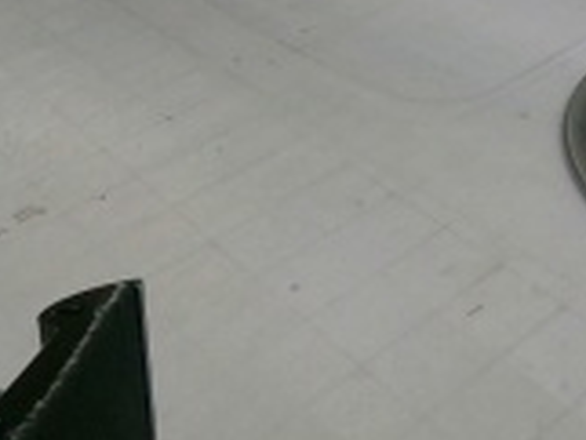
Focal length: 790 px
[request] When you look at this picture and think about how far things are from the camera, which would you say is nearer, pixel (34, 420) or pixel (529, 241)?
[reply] Pixel (34, 420)
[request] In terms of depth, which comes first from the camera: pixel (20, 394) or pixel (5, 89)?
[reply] Pixel (20, 394)
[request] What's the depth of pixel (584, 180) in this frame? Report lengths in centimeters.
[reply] Around 21.4 cm
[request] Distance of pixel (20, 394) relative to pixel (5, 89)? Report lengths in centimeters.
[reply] Around 22.8 cm
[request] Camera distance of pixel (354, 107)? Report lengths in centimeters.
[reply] Around 25.4 cm
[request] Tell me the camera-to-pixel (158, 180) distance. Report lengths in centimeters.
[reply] Around 23.4 cm
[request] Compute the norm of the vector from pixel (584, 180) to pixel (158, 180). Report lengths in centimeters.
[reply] Around 12.0 cm
